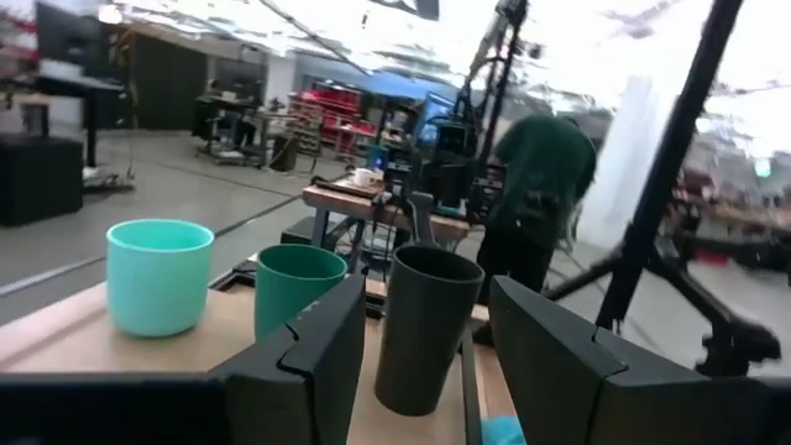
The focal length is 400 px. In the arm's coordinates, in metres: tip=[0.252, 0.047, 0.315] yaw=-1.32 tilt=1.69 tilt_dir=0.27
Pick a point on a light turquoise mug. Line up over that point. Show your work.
Light turquoise mug: pixel (146, 304)
Spot straight below the gripper: below the image
Error right in the image ≈ -0.197 m
Error up in the image ≈ 0.209 m
Image right, in the arm's axes = (cos(yaw), sin(yaw)) = (cos(-1.32), sin(-1.32)) = (0.248, -0.969)
Image up, in the arm's axes = (-sin(yaw), cos(yaw)) = (0.969, 0.248)
Move = error right × image right + error up × image up = -0.197 × (0.248, -0.969) + 0.209 × (0.969, 0.248) = (0.154, 0.243) m
New position = tip + move = (0.252, 0.047) + (0.154, 0.243) = (0.406, 0.290) m
Distance to move = √(0.154² + 0.243²) = 0.288 m
Lined up to begin with (within 0.02 m)? 0.288 ≥ 0.02, so no
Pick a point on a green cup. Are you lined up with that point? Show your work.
Green cup: pixel (298, 260)
Spot straight below the gripper: below the image
Error right in the image ≈ -0.087 m
Error up in the image ≈ 0.254 m
Image right, in the arm's axes = (cos(yaw), sin(yaw)) = (cos(-1.32), sin(-1.32)) = (0.248, -0.969)
Image up, in the arm's axes = (-sin(yaw), cos(yaw)) = (0.969, 0.248)
Move = error right × image right + error up × image up = -0.087 × (0.248, -0.969) + 0.254 × (0.969, 0.248) = (0.225, 0.147) m
New position = tip + move = (0.252, 0.047) + (0.225, 0.147) = (0.477, 0.194) m
Distance to move = √(0.225² + 0.147²) = 0.269 m
Lined up (within 0.02 m)? 0.269 ≥ 0.02, so no
